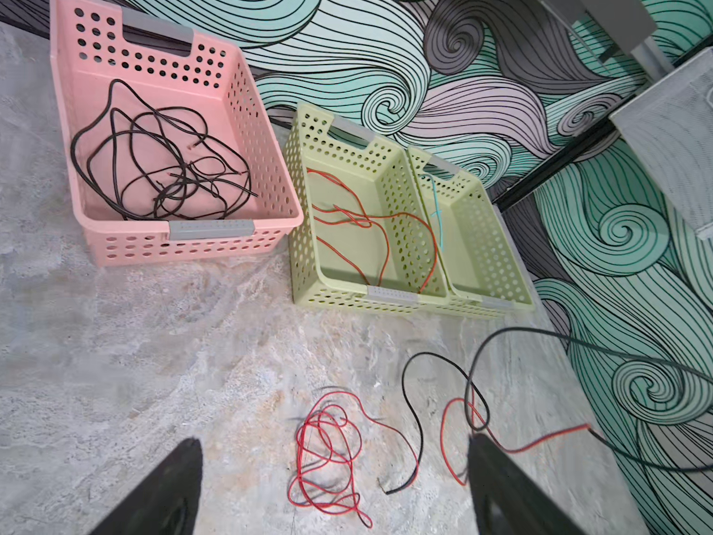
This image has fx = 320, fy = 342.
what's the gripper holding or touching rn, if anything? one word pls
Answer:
Nothing
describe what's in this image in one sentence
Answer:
Plastic baskets and loose black and red wires sit on a grey marbled surface, with a teal, grey and black swirl pattern behind them.
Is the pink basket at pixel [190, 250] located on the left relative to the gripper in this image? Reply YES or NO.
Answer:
YES
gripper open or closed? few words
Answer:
Open, fingers spread apart
